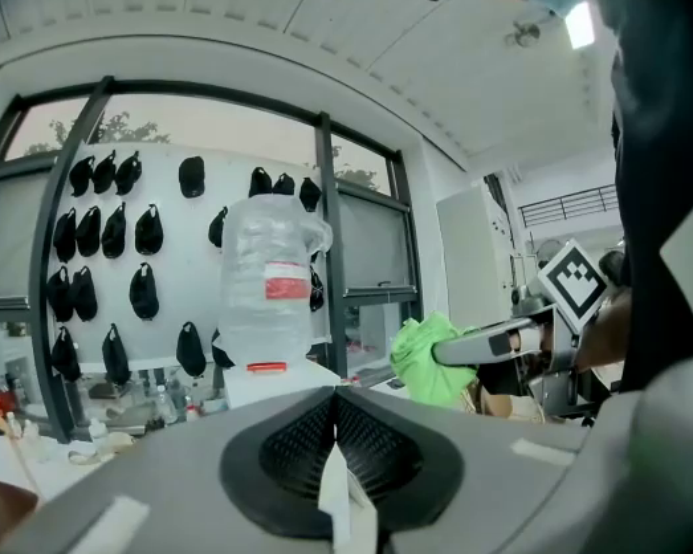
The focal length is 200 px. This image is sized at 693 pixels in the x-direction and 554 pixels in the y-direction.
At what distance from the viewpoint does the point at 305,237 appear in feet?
1.87

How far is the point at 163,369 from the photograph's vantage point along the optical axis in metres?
0.70

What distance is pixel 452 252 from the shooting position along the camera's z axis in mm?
1545

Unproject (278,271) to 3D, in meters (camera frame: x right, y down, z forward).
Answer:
(-0.170, -0.016, 0.485)

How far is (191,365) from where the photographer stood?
0.72 metres

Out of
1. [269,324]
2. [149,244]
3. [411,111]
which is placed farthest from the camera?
[411,111]

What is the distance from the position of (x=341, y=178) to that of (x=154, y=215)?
4.270ft

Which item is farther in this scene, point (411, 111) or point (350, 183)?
point (411, 111)

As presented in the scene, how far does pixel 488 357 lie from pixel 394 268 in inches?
60.59

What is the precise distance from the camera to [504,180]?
11.017ft

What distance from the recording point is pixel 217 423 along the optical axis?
0.06 m

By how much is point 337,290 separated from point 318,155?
1.04m

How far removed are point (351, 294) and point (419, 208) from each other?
111.1 centimetres

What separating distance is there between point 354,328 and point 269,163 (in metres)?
1.27

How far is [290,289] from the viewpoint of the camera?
0.50 m

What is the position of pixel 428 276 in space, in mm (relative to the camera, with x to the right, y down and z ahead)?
(723, -10, 1704)

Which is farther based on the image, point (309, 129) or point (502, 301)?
point (309, 129)

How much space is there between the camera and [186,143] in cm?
87.6

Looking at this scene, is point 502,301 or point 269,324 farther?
point 502,301

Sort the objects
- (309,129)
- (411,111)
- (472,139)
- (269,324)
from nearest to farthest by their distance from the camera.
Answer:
(269,324)
(309,129)
(411,111)
(472,139)

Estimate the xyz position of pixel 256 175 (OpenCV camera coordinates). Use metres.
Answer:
(-0.539, -0.628, 1.082)

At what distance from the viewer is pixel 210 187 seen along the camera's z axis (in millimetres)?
943

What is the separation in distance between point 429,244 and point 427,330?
167.8 centimetres
